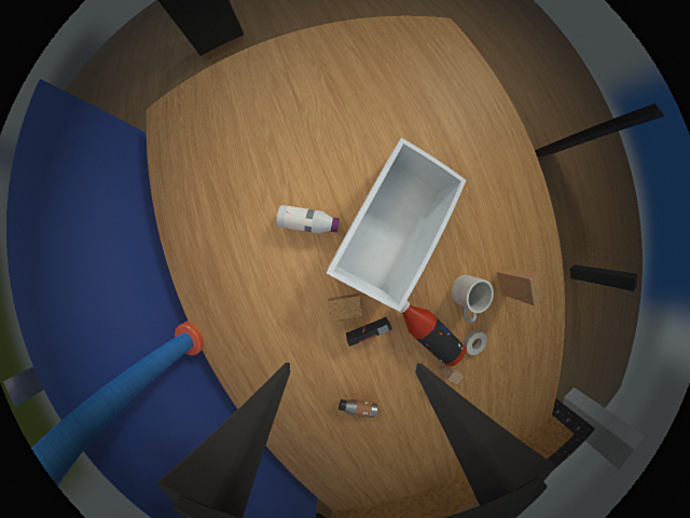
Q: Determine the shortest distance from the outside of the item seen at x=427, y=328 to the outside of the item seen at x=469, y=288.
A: ~0.043 m
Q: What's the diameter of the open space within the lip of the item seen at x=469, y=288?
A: ~0.065 m
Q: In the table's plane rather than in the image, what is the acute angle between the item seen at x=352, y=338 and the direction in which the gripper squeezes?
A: ~24°
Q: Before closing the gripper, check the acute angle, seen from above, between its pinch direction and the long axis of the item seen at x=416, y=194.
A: ~63°
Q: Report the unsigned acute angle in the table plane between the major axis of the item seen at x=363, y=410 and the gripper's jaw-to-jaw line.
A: ~15°
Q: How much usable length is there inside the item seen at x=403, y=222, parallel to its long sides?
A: ~0.258 m
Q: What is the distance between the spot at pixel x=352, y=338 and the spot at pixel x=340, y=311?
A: ~0.063 m
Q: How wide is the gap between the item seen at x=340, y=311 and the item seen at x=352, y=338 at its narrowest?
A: ~0.032 m
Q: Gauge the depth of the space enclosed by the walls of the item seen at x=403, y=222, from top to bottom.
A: ~0.104 m
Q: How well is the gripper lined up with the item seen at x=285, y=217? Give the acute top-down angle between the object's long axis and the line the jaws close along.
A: ~8°
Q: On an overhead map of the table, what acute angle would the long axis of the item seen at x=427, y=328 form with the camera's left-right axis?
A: ~43°
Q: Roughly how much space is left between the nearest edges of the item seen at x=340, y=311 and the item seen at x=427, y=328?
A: ~0.071 m
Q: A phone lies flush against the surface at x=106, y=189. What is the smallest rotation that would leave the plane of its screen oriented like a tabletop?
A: ~90°
